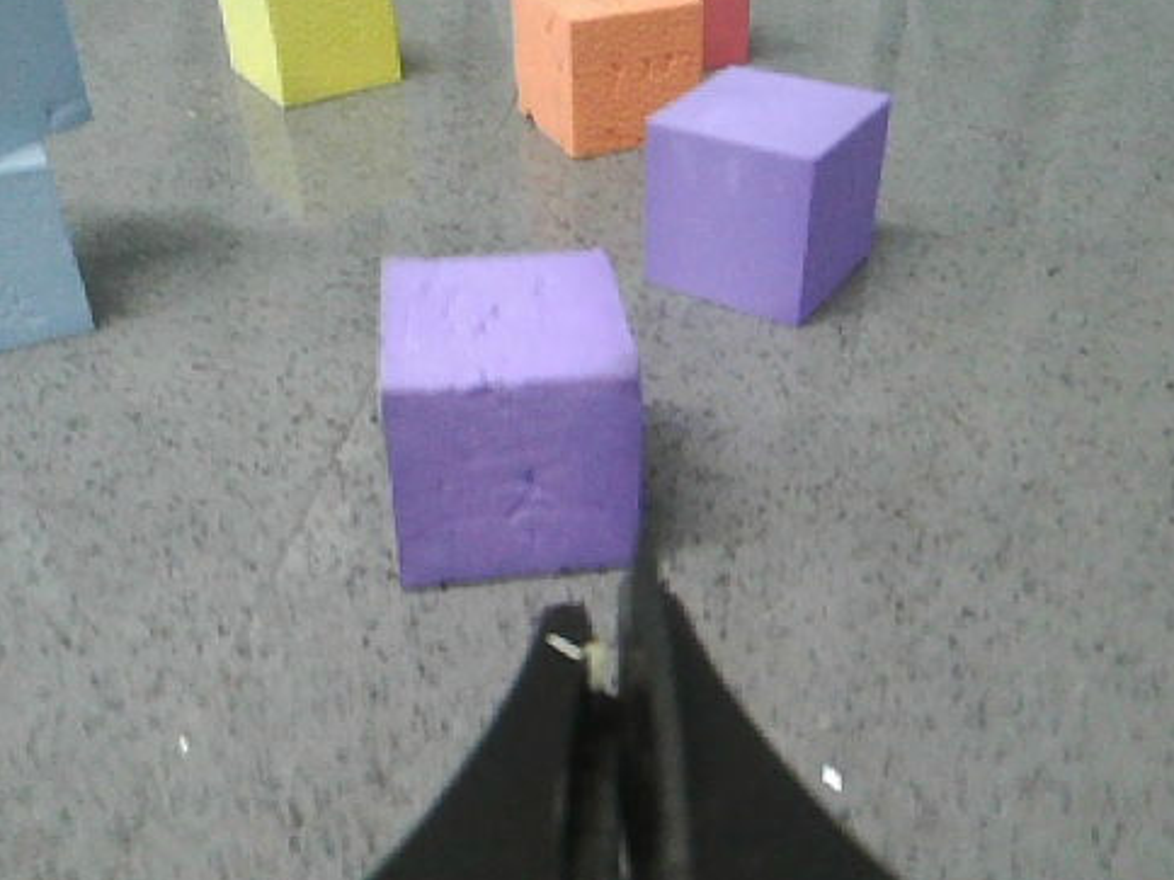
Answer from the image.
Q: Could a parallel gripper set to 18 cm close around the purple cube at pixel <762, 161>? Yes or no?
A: Yes.
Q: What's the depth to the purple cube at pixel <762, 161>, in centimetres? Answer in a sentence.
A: It's 36.2 cm away.
